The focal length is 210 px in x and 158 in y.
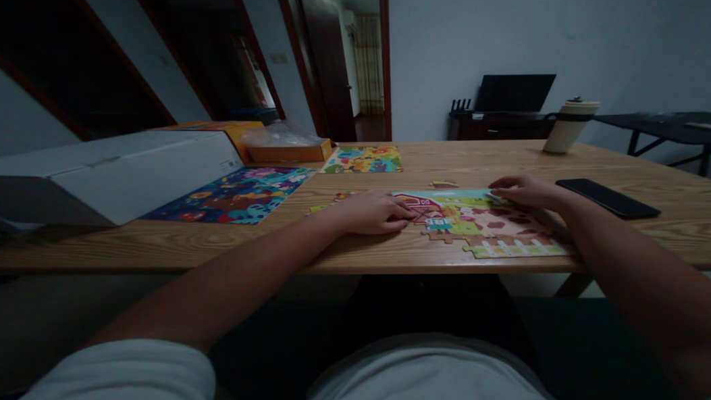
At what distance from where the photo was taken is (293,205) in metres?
0.454

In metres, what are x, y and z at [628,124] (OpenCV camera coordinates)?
(1.840, -0.684, 1.181)

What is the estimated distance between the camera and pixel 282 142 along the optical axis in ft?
2.067

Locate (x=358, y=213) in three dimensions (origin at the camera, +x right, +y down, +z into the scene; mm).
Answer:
(6, 26, 300)

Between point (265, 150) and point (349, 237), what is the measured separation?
545mm

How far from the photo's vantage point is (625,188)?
0.373 meters

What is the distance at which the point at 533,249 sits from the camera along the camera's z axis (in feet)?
0.873

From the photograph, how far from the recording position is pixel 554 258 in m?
0.250

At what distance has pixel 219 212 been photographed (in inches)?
18.01

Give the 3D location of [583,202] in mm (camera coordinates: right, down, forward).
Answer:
(315, 4, 247)

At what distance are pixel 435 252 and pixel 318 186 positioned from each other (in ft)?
1.131

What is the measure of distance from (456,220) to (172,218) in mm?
520

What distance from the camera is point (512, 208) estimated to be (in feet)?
1.184

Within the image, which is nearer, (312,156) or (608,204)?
(608,204)

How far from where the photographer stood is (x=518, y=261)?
0.254 metres

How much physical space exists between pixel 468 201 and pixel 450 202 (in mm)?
37

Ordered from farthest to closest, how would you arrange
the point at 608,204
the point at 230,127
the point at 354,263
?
the point at 230,127, the point at 608,204, the point at 354,263

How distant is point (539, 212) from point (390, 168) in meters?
0.385

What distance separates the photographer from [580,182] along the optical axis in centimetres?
41.2

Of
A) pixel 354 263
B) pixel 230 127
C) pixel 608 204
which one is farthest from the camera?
pixel 230 127

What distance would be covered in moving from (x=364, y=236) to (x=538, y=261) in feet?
0.819

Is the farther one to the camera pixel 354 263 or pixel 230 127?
pixel 230 127

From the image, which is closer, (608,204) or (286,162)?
(608,204)
